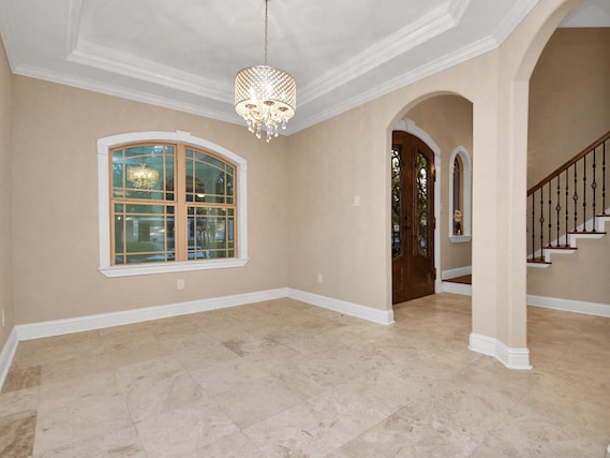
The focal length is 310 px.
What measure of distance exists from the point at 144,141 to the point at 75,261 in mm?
1564

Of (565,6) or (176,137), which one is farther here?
(176,137)

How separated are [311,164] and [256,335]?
8.23ft

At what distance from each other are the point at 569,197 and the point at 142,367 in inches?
221

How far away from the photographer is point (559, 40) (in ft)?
14.1

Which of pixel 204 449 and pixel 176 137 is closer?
pixel 204 449

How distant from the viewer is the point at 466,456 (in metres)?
1.43

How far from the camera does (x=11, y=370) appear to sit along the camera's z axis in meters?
2.43

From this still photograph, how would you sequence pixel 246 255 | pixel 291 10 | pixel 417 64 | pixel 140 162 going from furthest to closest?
pixel 246 255 → pixel 140 162 → pixel 417 64 → pixel 291 10

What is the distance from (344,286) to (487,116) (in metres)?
2.46

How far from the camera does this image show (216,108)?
13.6ft

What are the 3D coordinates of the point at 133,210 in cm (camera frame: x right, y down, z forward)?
(-209, -22, 383)

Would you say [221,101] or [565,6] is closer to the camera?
[565,6]

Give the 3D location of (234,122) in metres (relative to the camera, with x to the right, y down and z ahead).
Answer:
(-1.01, -1.52, 4.44)

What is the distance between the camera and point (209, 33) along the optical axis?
9.43 feet

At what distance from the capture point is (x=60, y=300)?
10.7 ft

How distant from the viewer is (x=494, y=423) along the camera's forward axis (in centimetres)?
167

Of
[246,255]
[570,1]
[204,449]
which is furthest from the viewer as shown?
[246,255]

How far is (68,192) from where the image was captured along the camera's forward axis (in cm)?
333

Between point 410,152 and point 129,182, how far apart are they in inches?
149

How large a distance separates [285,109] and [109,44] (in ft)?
6.20

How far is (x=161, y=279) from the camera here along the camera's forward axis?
3.88 meters

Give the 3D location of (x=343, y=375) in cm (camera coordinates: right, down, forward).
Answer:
(28, 108, 226)
